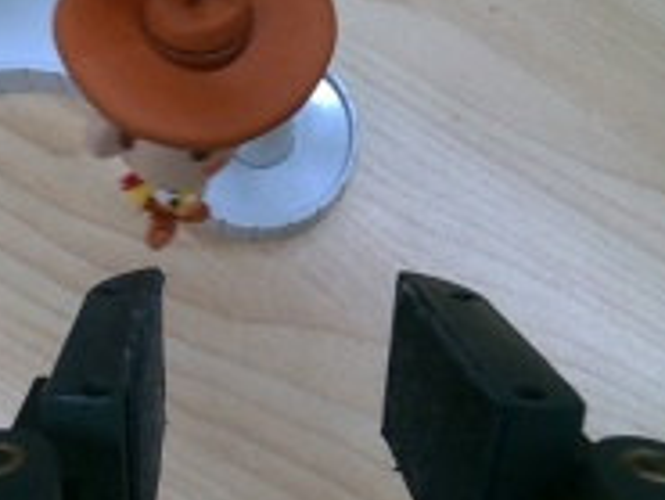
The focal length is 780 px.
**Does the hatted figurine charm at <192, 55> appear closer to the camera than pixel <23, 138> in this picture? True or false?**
true

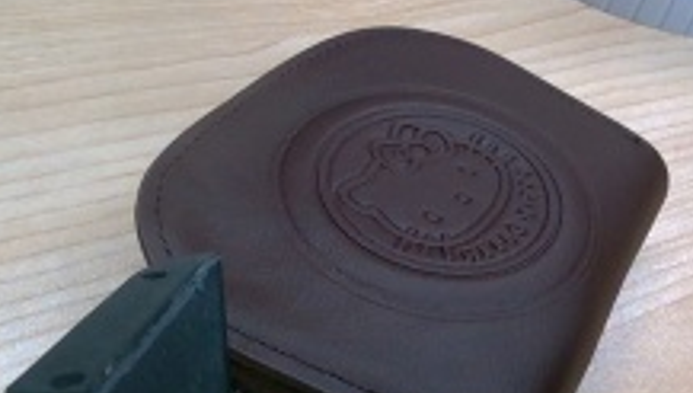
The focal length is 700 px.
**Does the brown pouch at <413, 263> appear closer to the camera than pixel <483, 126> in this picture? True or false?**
true

